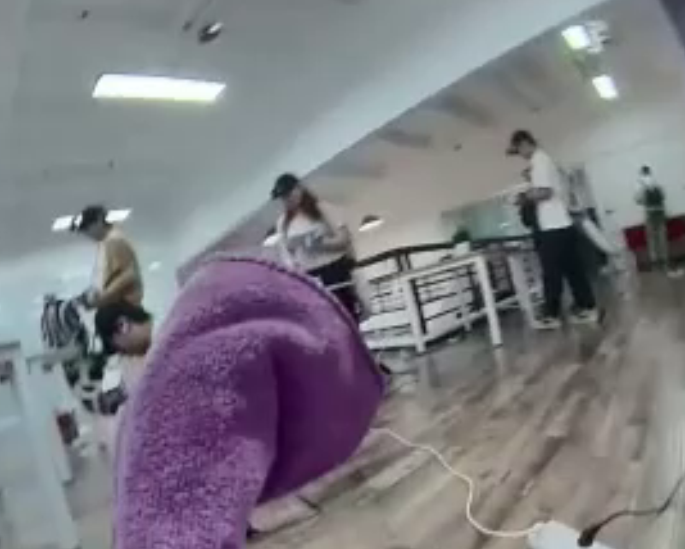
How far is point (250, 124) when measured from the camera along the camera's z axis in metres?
5.023

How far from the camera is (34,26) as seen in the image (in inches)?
97.23

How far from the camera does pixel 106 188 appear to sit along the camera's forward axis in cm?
528.6

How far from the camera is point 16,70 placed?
2.743 meters

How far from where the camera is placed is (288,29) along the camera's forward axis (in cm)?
390.9

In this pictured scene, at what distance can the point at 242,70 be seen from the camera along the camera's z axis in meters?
4.254

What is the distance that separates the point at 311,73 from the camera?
4.393 m

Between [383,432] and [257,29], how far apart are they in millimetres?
3866

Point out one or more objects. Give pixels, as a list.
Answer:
- cloth [203,501]

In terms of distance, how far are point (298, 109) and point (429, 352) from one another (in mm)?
3030

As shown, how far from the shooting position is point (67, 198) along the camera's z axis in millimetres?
4878

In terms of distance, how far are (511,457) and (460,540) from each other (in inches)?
19.75

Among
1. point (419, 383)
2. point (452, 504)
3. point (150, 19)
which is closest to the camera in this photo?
point (452, 504)

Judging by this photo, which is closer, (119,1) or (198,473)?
(198,473)

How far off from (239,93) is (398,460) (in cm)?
445.9

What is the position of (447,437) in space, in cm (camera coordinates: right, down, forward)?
(45.2, 62.3, 156.2)

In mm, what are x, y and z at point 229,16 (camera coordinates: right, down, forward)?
(-858, -2505, 3474)

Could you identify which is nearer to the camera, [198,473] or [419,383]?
[198,473]
